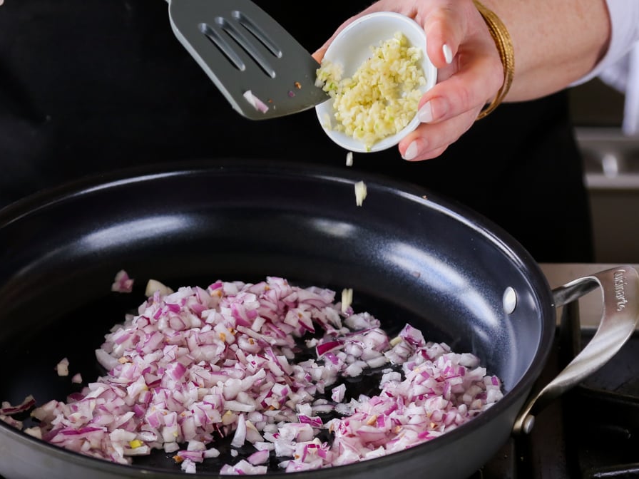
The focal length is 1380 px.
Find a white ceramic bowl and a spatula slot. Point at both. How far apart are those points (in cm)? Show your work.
White ceramic bowl: pixel (359, 53), depth ~ 68.0 cm
Spatula slot: pixel (242, 42), depth ~ 65.8 cm
Difference in the image plane ~ 5.8 cm
Depth difference = 68.0 - 65.8 = 2.2 cm
Distance = sqrt(difference in the image plane**2 + depth difference**2) = sqrt(5.8**2 + 2.2**2) = 6.2 cm
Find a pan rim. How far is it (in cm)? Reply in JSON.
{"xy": [277, 172], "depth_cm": 75.2}
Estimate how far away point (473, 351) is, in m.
0.697
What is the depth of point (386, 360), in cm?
69.1
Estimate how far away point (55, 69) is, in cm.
82.2
